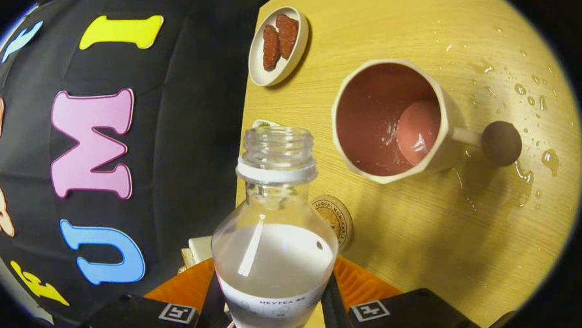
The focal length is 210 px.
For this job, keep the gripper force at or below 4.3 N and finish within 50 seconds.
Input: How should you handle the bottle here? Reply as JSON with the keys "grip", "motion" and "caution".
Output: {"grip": "firm enough to hold it without squeezing the soft plastic", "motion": "slow and smooth, tilting only to pour", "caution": "it has no cap on, so the liquid inside can spill"}
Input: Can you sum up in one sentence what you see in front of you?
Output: My gripper is at a clear, uncapped bottle of pale liquid over a light wooden table with a pink-lined cup, a small dish of reddish-brown items and some wet drops, beside a black cloth with colourful letters.
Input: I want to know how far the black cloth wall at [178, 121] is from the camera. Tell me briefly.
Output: About 55.7 centimeters.
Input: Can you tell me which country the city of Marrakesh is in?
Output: Morocco
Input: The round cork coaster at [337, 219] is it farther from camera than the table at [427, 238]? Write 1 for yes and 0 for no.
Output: 1
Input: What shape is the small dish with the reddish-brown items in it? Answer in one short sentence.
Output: It is an elongated oval.
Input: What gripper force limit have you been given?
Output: 4.3 N
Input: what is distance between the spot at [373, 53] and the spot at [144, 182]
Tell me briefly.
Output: ~65.1 centimeters
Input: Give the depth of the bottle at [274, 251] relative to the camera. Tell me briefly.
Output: The bottle at [274, 251] sits about 8.4 centimeters away.
